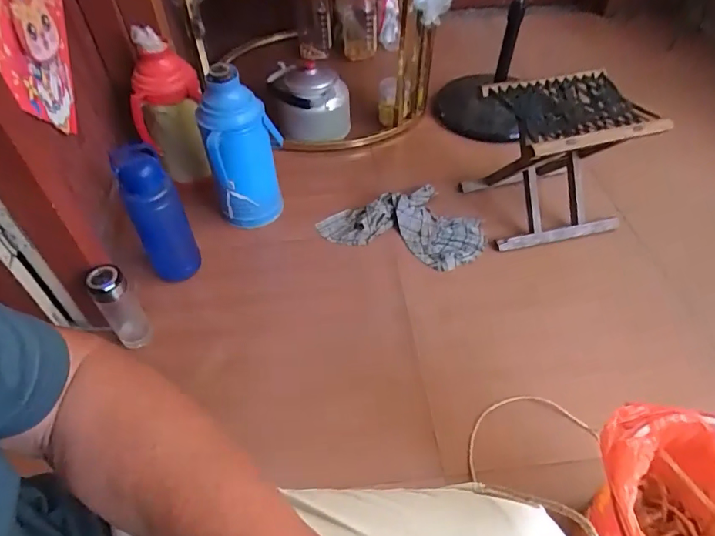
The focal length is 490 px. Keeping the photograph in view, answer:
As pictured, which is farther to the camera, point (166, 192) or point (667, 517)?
point (166, 192)

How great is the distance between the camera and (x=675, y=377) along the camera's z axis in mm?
978

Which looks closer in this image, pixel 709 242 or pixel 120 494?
pixel 120 494

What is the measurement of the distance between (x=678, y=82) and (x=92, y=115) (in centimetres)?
169.6

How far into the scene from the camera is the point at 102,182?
1.034 m

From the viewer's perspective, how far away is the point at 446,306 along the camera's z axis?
107.6 centimetres

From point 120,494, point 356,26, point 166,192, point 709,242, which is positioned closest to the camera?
point 120,494

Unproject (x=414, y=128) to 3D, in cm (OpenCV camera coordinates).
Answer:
(17.4, -42.9, 149.2)

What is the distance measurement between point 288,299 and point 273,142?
372mm

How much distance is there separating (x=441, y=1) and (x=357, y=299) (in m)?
0.787

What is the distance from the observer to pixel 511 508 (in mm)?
383

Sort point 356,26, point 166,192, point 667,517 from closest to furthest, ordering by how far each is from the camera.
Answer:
point 667,517 < point 166,192 < point 356,26

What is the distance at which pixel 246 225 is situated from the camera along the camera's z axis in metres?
1.196

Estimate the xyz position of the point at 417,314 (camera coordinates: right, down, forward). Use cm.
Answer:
(13.3, 10.4, 108.2)

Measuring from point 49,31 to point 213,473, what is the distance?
92.5cm

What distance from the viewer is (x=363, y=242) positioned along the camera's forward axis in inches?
46.16

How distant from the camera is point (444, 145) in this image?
1.427 m

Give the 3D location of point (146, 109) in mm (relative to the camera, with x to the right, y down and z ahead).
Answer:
(-470, -352, 1081)

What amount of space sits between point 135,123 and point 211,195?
230mm

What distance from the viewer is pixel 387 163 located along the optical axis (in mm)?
1424

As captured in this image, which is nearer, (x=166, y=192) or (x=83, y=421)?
(x=83, y=421)

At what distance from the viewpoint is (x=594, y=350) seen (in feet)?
3.349

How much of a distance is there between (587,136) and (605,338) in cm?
42.3
